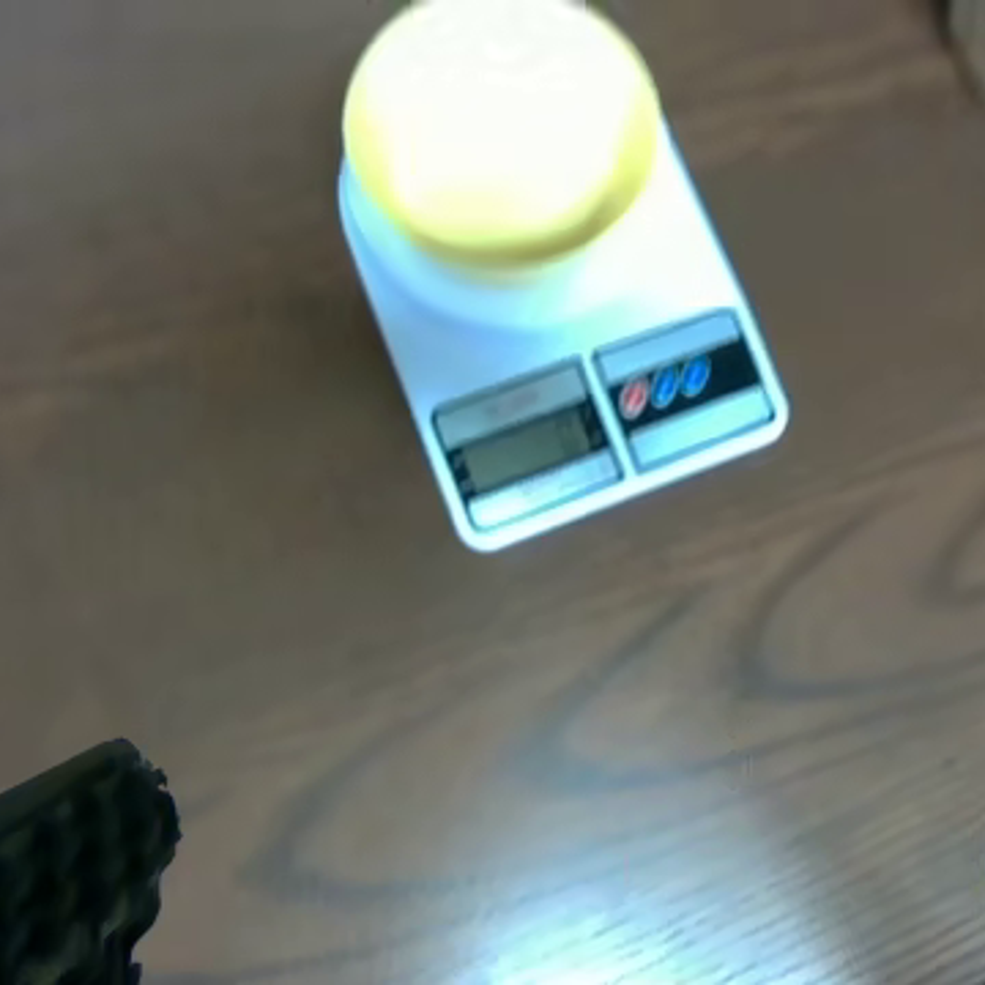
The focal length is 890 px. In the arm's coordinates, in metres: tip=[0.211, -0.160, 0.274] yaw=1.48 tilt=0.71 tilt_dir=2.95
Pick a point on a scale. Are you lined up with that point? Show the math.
Scale: pixel (584, 411)
Spot straight below the gripper: (530, 740)
Offset right in the image ≈ 0.020 m
Offset up in the image ≈ 0.135 m
Image right, in the arm's axes = (cos(yaw), sin(yaw)) = (cos(1.48), sin(1.48)) = (0.091, 0.996)
Image up, in the arm's axes = (-sin(yaw), cos(yaw)) = (-0.996, 0.091)
Move = offset right × image right + offset up × image up = 0.020 × (0.091, 0.996) + 0.135 × (-0.996, 0.091) = (-0.133, 0.032) m
Goal = tip + move = (0.211, -0.160) + (-0.133, 0.032) = (0.078, -0.128) m
Distance to move = √((-0.133)² + 0.032²) = 0.137 m
Lined up (within 0.02 m)? 0.137 ≥ 0.02, so no
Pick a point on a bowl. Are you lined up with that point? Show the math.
Bowl: pixel (504, 124)
Spot straight below the gripper: (530, 740)
Offset right in the image ≈ -0.018 m
Offset up in the image ≈ 0.249 m
Image right, in the arm's axes = (cos(yaw), sin(yaw)) = (cos(1.48), sin(1.48)) = (0.091, 0.996)
Image up, in the arm's axes = (-sin(yaw), cos(yaw)) = (-0.996, 0.091)
Move = offset right × image right + offset up × image up = -0.018 × (0.091, 0.996) + 0.249 × (-0.996, 0.091) = (-0.250, 0.005) m
Goal = tip + move = (0.211, -0.160) + (-0.250, 0.005) = (-0.039, -0.155) m
Distance to move = √((-0.250)² + 0.005²) = 0.250 m
Lined up (within 0.02 m)? 0.250 ≥ 0.02, so no
